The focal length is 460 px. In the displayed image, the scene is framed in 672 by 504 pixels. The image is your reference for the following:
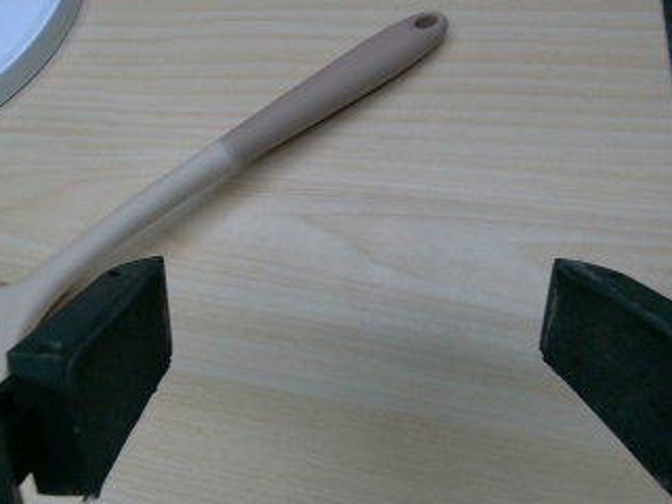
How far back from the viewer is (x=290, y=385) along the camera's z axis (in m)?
0.162

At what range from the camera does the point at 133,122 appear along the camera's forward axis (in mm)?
218

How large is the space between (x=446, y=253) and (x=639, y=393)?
101 mm

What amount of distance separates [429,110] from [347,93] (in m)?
0.036

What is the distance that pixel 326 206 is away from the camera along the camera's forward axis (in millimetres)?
188

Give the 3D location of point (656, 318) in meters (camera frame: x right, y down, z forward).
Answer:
(0.050, 0.010, 0.074)

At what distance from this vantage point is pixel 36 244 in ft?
0.647

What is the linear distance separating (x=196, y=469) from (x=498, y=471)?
0.328 feet

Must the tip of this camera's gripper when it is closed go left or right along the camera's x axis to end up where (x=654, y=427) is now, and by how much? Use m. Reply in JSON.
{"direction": "right", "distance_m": 0.047}

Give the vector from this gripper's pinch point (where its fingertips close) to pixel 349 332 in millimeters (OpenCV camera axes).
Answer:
(2, 21, 54)

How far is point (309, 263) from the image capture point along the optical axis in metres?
0.179

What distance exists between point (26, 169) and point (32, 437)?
0.652 ft

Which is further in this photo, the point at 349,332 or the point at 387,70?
the point at 387,70

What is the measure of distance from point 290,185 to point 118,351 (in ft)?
0.425

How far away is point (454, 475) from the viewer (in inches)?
5.74

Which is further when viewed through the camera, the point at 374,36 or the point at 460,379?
the point at 374,36

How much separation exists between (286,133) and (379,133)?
0.131 feet

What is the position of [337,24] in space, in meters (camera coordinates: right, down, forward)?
(0.000, -0.113, 0.226)

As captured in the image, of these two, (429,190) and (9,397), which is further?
(429,190)

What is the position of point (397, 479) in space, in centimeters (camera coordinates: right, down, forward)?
(2.0, 7.3, 14.7)

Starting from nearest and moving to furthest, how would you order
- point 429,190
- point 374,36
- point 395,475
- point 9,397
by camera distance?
point 9,397
point 395,475
point 429,190
point 374,36

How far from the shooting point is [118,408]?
0.073m

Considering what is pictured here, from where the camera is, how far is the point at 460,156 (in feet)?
0.620

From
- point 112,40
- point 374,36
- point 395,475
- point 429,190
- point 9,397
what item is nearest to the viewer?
point 9,397

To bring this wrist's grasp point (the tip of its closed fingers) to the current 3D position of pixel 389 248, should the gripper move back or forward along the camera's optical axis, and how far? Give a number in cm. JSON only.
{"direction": "forward", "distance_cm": 6.5}

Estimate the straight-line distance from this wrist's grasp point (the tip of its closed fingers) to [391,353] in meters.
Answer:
0.059

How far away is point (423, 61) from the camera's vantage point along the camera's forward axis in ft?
0.690
